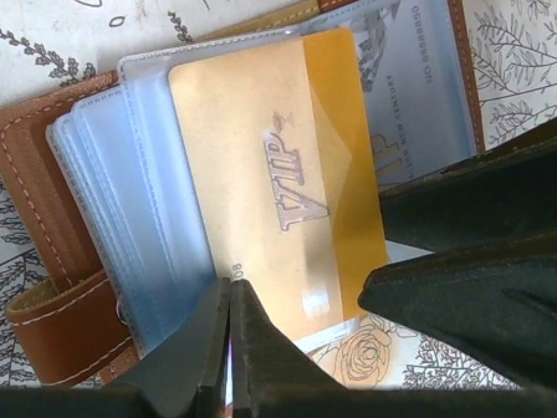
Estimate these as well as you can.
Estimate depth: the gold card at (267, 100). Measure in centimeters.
14.4 cm
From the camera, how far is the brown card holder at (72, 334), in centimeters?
12.5 cm
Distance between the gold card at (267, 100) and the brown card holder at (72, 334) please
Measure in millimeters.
78 mm
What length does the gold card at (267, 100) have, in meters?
0.085 m
